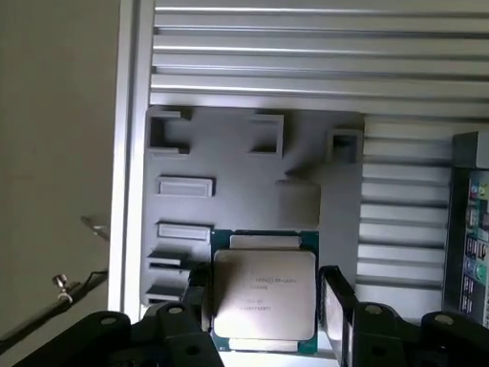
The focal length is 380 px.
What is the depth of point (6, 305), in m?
1.258
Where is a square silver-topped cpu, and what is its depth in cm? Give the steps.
Position in the image: (264, 288)
Edges: (264, 250), (264, 338)
Apparent span = 338 - 250 = 88 px
True span: about 3.2 cm
Depth = focal length * true span / apparent span = 380 * 3.2 / 88 = 13.8 cm
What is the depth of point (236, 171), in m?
0.365
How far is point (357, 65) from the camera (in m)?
0.357
